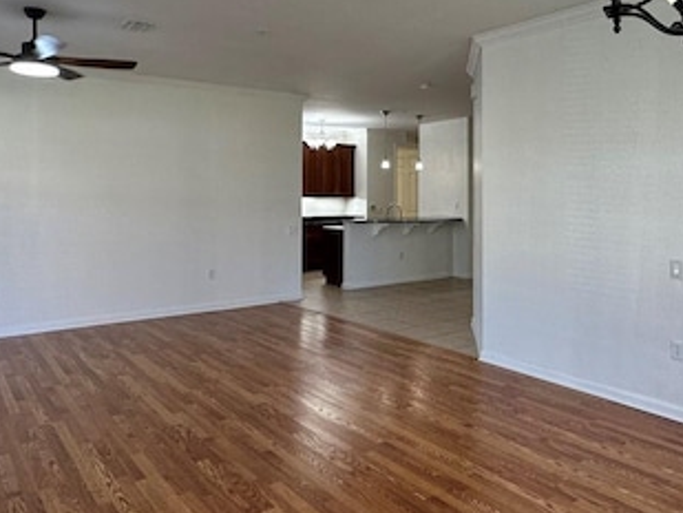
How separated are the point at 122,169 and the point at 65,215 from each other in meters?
0.76

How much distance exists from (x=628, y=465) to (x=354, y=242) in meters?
5.83

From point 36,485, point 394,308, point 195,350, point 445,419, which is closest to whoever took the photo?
point 36,485

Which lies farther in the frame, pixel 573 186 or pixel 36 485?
pixel 573 186

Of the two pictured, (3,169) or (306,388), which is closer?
(306,388)

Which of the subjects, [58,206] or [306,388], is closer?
[306,388]

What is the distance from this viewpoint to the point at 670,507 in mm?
2706

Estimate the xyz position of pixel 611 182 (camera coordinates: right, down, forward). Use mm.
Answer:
(1877, -530, 3879)

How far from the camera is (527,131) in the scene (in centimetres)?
443

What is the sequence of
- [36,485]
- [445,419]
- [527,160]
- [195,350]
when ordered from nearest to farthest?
[36,485], [445,419], [527,160], [195,350]

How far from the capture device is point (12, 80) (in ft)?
19.2

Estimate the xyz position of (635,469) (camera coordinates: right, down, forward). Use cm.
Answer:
(152, 107, 306)

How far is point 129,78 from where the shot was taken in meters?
6.42

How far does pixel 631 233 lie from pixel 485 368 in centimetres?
166

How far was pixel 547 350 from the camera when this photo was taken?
449cm

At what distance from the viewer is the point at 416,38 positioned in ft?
15.5

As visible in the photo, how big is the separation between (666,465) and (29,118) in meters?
6.17

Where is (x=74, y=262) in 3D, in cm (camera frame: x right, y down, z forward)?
(-280, 0, 643)

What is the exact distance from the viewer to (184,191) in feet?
23.0

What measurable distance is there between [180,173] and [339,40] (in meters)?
2.96

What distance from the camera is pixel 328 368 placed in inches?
193

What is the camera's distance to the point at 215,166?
7183mm

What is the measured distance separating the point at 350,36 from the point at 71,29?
2.24 meters
